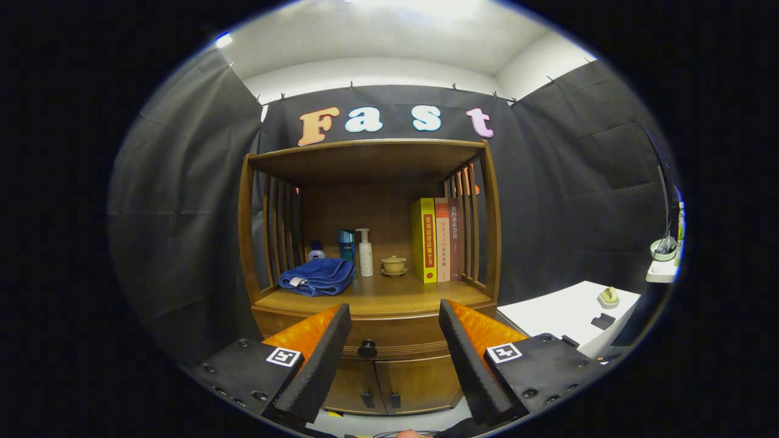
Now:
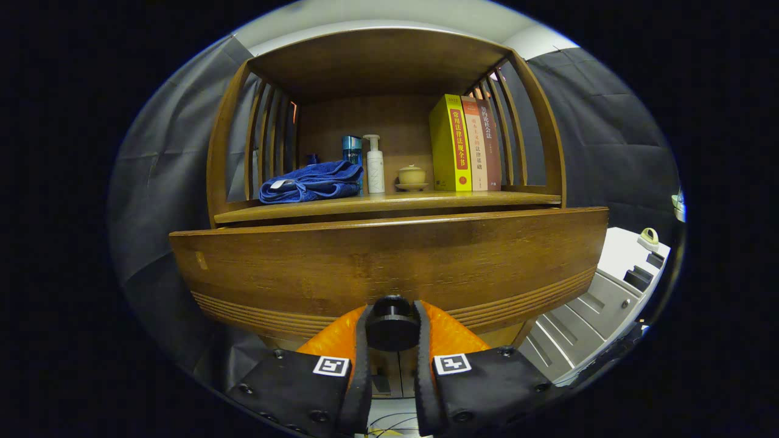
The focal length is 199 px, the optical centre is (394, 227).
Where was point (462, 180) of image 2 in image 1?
[429, 275]
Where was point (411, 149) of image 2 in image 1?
[395, 237]
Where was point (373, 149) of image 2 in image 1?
[364, 241]
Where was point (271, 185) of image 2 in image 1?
[290, 281]
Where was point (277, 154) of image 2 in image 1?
[287, 240]
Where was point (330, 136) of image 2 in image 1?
[328, 222]
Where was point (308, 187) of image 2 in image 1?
[317, 288]
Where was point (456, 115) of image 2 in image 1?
[428, 220]
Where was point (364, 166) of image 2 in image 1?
[357, 256]
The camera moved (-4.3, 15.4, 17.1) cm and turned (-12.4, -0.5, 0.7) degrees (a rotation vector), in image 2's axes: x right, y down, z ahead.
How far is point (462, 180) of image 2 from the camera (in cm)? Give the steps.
Match in image 1: (429, 275)
Lens distortion: too large to triangulate
Depth ≈ 41.4 cm
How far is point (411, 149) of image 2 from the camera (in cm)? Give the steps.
Match in image 1: (395, 237)
Lens distortion: too large to triangulate
Depth ≈ 55.4 cm
